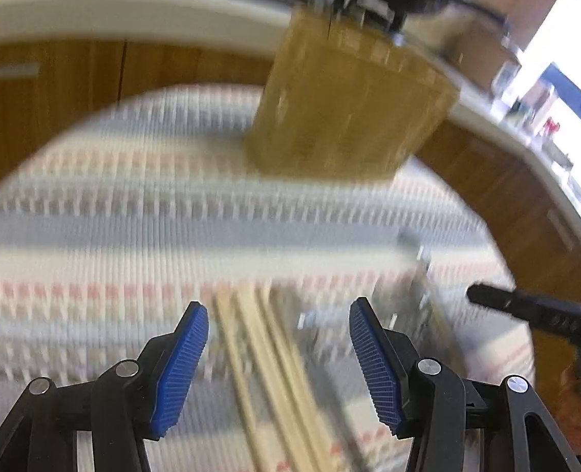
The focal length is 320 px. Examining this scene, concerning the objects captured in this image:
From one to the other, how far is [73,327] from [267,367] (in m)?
0.125

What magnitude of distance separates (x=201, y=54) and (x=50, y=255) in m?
0.279

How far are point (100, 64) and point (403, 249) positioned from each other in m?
0.396

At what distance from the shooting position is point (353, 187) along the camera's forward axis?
0.335 metres

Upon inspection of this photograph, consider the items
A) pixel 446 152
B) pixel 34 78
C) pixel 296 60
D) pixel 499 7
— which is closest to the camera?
pixel 296 60

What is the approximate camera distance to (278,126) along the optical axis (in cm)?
25.2

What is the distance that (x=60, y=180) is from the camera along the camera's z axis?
0.200 meters

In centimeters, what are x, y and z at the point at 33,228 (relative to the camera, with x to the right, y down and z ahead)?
(-18.4, -0.4, 17.1)

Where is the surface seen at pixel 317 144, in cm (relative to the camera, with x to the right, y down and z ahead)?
(2.4, -8.2, 27.3)

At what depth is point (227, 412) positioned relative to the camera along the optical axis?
164 millimetres

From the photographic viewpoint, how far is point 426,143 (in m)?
0.610

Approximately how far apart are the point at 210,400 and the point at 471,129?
2.334ft

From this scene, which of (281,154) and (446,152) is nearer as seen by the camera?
(281,154)

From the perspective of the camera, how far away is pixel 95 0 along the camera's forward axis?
199mm

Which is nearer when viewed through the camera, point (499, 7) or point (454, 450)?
point (454, 450)

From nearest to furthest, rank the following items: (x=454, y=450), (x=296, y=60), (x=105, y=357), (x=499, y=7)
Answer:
1. (x=454, y=450)
2. (x=105, y=357)
3. (x=296, y=60)
4. (x=499, y=7)

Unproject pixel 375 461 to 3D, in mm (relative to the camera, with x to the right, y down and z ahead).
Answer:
(61, 159, 174)

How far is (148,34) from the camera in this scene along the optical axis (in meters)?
0.257

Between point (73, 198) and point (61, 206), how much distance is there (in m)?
0.012

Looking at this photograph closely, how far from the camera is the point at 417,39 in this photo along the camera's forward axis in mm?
981

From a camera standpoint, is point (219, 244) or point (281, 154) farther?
point (281, 154)

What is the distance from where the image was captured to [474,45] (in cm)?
85.3

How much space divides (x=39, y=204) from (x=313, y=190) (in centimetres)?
24.6
